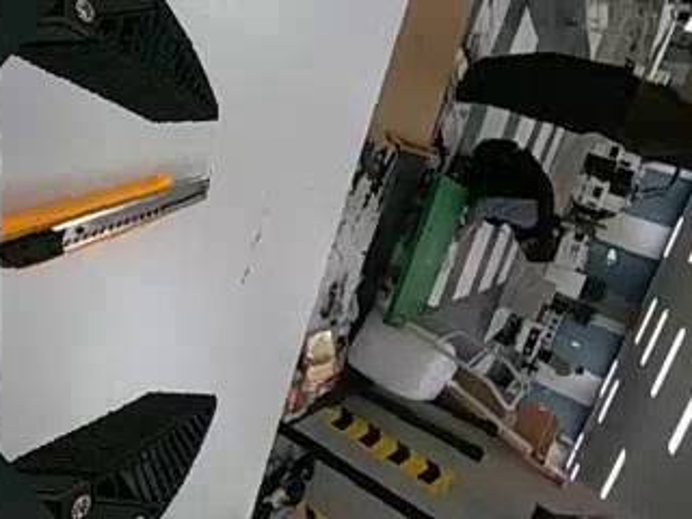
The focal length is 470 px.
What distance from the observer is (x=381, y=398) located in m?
2.586

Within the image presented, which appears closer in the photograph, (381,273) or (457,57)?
(457,57)

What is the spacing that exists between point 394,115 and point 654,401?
7.323 meters

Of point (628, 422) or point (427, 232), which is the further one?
point (628, 422)

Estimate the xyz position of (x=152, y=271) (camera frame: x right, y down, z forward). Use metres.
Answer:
(-0.146, 0.009, 0.371)

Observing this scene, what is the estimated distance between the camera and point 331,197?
53.3 cm

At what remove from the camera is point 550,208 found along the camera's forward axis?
272.8 centimetres

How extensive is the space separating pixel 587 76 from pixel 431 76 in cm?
75.8

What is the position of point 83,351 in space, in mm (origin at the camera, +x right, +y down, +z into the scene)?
(-184, 65, 349)

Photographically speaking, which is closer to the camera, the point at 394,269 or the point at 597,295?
the point at 394,269

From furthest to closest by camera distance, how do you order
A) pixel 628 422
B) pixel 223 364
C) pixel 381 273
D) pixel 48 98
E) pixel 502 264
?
1. pixel 628 422
2. pixel 502 264
3. pixel 381 273
4. pixel 223 364
5. pixel 48 98

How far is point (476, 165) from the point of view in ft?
9.711

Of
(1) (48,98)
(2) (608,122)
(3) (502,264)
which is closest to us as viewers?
(1) (48,98)

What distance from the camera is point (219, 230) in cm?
41.2

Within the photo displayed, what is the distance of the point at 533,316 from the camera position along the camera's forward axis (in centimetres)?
664.9

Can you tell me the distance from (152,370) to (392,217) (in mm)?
2172

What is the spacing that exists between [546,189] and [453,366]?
119.0 centimetres

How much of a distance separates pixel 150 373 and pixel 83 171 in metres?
0.185

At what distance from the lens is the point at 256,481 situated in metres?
0.645

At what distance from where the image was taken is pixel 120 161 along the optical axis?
1.033ft

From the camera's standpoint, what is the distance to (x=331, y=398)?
2698 mm

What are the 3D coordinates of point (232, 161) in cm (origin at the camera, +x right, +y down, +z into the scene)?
(-9.2, -8.1, 39.4)

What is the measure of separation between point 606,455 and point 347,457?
25.545 ft
